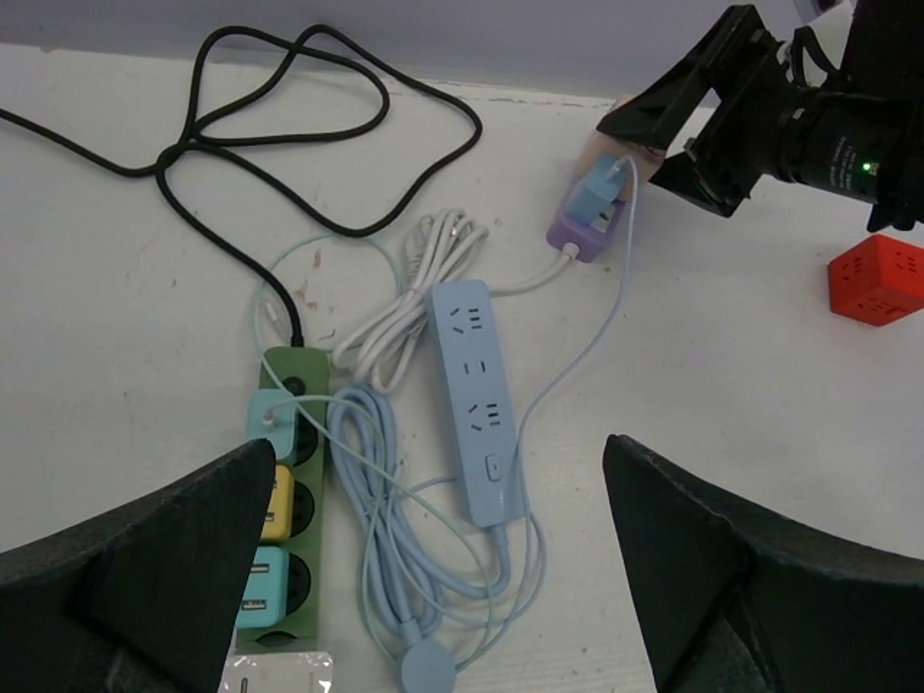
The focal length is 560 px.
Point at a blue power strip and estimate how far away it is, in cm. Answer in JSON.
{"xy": [477, 397], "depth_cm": 39.9}
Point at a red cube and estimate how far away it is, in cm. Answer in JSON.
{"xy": [874, 279], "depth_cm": 51.4}
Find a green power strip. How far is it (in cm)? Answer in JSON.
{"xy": [315, 488], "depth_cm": 36.5}
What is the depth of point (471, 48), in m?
0.559
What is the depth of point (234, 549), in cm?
12.2
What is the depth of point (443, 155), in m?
0.518
